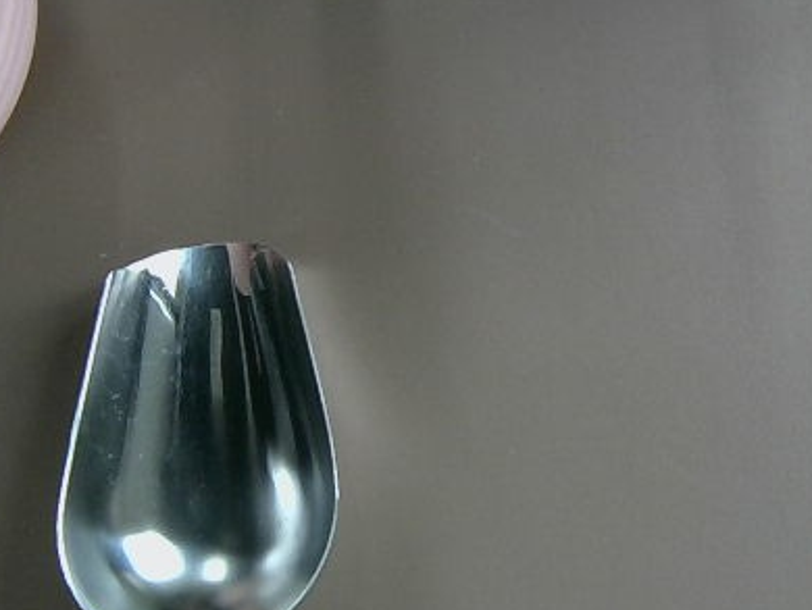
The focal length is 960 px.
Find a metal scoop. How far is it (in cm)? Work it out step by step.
Pixel: (198, 484)
Endpoints: (63, 486), (332, 536)
Apparent size = sqrt((332 - 63)^2 + (536 - 486)^2) = 274 px
Physical size: about 9.6 cm
Depth = focal length * physical size / apparent size = 960 * 9.6 / 274 = 33.6 cm
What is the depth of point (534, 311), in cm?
36.8
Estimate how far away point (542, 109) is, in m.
0.374
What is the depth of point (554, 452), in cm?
36.4
